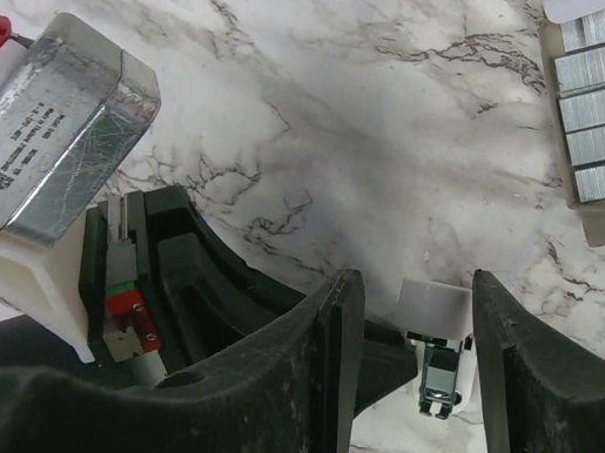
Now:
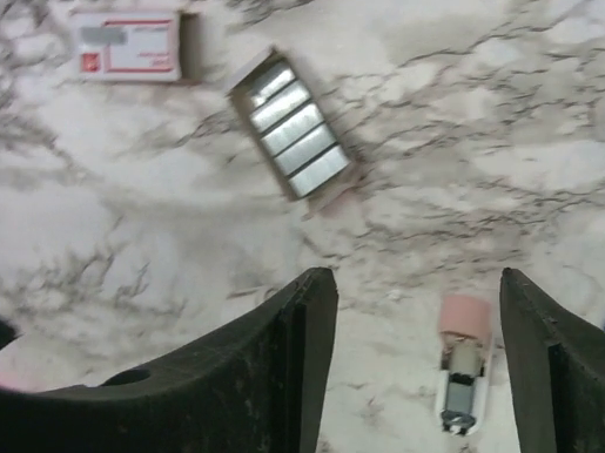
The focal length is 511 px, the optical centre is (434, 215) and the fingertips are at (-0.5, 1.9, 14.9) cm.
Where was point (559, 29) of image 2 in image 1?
out of view
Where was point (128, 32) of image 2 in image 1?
out of view
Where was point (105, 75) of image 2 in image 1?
out of view
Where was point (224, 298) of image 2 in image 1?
[405, 282]
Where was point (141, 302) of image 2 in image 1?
[282, 245]
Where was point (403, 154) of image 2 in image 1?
out of view
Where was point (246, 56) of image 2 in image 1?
out of view
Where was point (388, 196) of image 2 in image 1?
out of view
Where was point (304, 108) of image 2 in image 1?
out of view
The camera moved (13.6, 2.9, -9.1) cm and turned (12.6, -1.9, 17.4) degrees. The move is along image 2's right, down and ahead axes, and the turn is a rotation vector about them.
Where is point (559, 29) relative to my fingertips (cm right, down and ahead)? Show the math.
In image 1: out of view, so can't triangulate
Depth by eye ≈ 24.7 cm
Right of the camera = (x - centre x) × depth / focal length = (559 - 434) × 24.7 / 511 = 6.0 cm
Down from the camera = (y - centre y) × depth / focal length = (29 - 215) × 24.7 / 511 = -9.0 cm
Offset = (right, down, depth) - fingertips = (6.0, -9.0, 24.7) - (-0.5, 1.9, 14.9) = (6.5, -10.9, 9.8) cm
Is that point where the fingertips would close? no
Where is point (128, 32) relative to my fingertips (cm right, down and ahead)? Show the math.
In image 1: out of view, so can't triangulate
Depth by eye ≈ 27.1 cm
Right of the camera ≈ -16.4 cm
Down from the camera ≈ -9.8 cm
Offset = (right, down, depth) - fingertips = (-16.4, -9.8, 27.1) - (-0.5, 1.9, 14.9) = (-15.9, -11.7, 12.2) cm
Is that point where the fingertips would close? no
